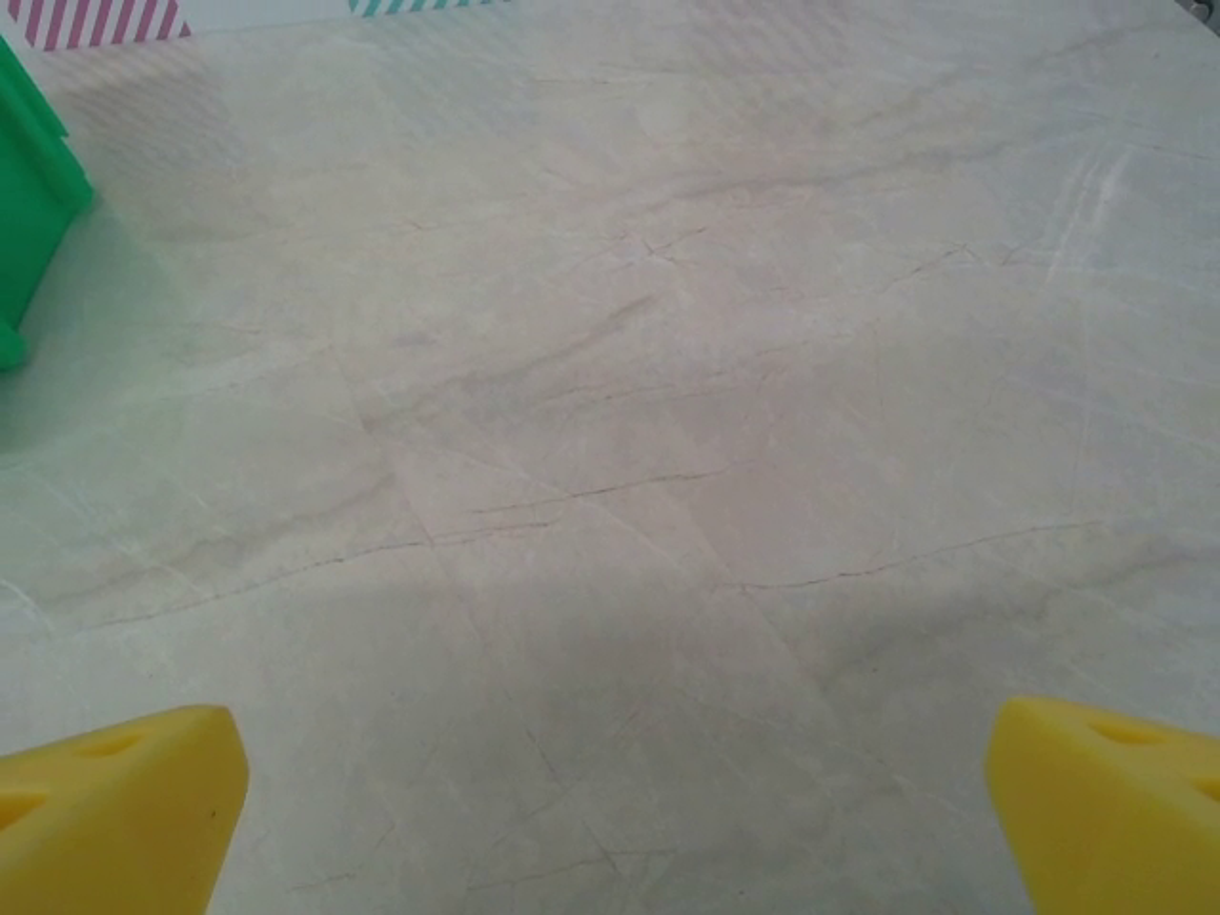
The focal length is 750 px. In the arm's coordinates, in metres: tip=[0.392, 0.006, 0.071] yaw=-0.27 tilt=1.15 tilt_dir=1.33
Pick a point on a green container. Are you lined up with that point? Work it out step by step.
Green container: at (44, 185)
Spot straight below the gripper: (635, 854)
Gap right in the picture ≈ -0.209 m
Gap up in the picture ≈ 0.220 m
Picture right, in the arm's axes = (cos(yaw), sin(yaw)) = (cos(-0.27), sin(-0.27)) = (0.964, -0.267)
Picture up, in the arm's axes = (-sin(yaw), cos(yaw)) = (0.267, 0.964)
Move = gap right × picture right + gap up × picture up = -0.209 × (0.964, -0.267) + 0.220 × (0.267, 0.964) = (-0.143, 0.268) m
Goal = tip + move = (0.392, 0.006) + (-0.143, 0.268) = (0.249, 0.274) m
Distance to move = √((-0.143)² + 0.268²) = 0.304 m
Lined up (within 0.02 m)? 0.304 ≥ 0.02, so no
